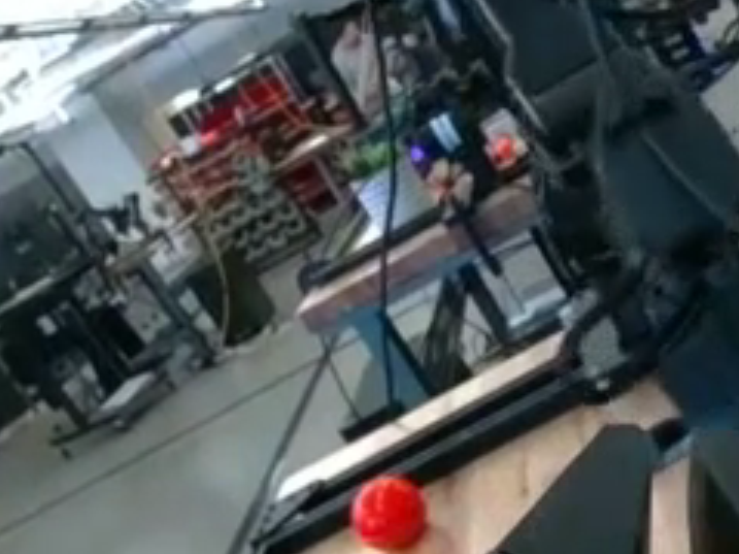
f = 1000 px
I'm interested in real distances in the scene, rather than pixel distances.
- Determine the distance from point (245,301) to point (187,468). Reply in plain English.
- It comes to 0.87 m.
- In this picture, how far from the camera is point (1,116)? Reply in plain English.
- Close to 5.03 m.
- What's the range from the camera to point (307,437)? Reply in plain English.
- I'd estimate 4.06 m.
